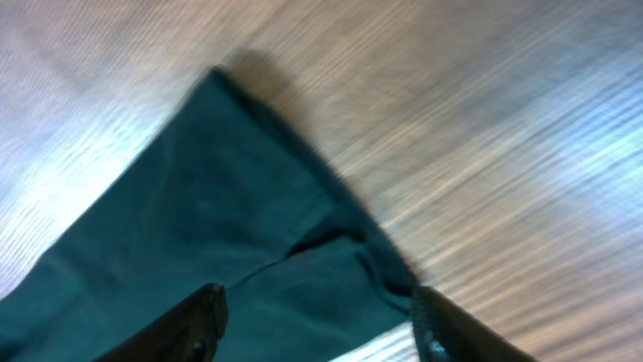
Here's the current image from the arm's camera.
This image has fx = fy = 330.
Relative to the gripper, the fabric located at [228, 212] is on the left.
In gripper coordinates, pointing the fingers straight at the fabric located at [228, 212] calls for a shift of 5.4 cm to the left and 2.6 cm down.
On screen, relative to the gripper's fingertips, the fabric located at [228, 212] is higher.
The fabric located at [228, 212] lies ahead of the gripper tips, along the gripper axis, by 9.5 cm.
